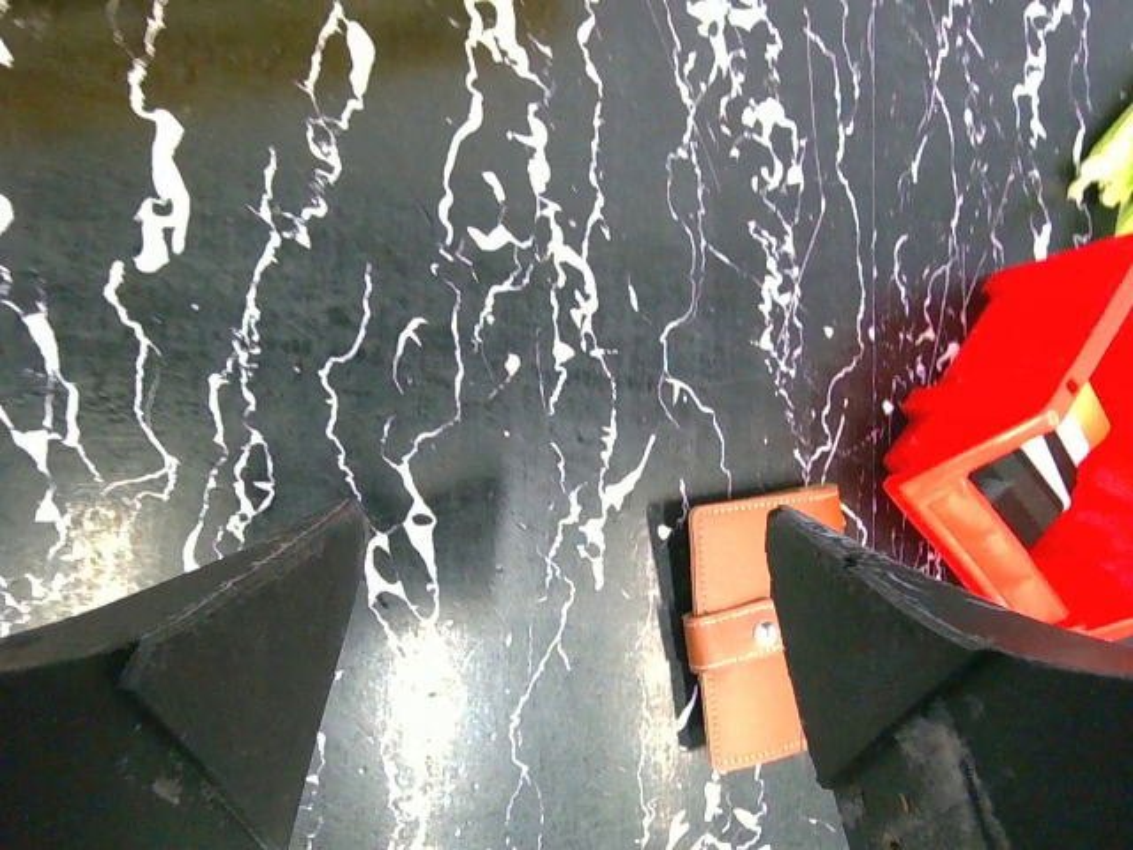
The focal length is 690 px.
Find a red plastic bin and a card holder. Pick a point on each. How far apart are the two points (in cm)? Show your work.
Red plastic bin: pixel (1052, 335), depth ≈ 29.1 cm
Card holder: pixel (753, 726), depth ≈ 27.1 cm
Difference in the image plane ≈ 20.6 cm
Depth difference = 29.1 - 27.1 = 2.0 cm
Straight-line distance = sqrt(difference in the image plane^2 + depth difference^2) = sqrt(20.6^2 + 2.0^2) = 20.7 cm
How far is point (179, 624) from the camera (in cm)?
8.1
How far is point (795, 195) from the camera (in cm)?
31.7
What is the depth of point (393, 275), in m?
0.24
